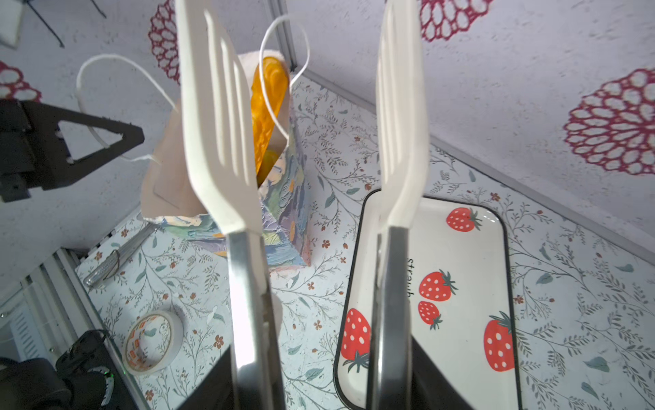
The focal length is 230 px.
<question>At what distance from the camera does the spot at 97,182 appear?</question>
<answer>50.5 centimetres.</answer>
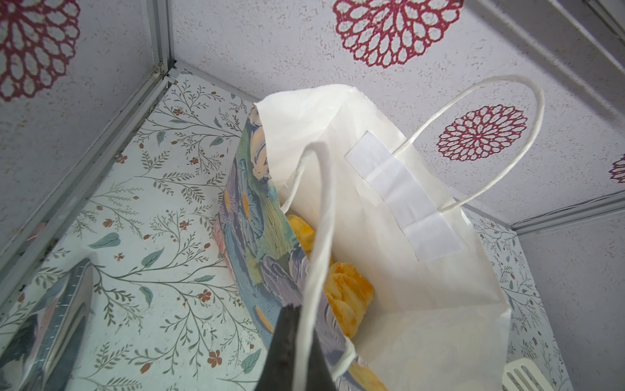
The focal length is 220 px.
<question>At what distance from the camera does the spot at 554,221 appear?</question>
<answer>70.4 centimetres.</answer>
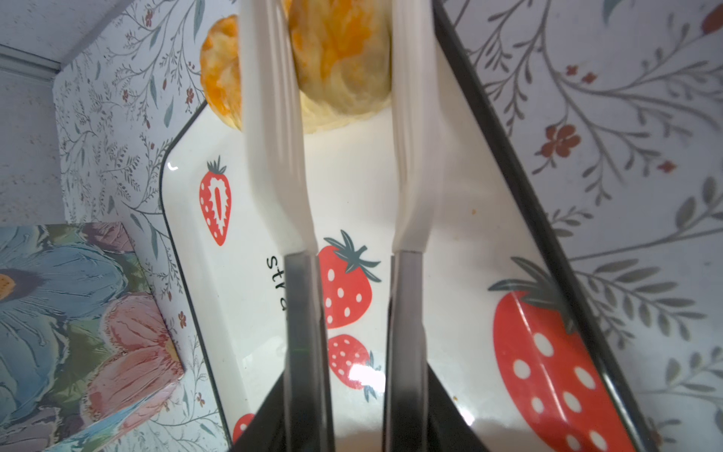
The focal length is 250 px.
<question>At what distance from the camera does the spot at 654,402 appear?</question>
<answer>9.5 centimetres.</answer>
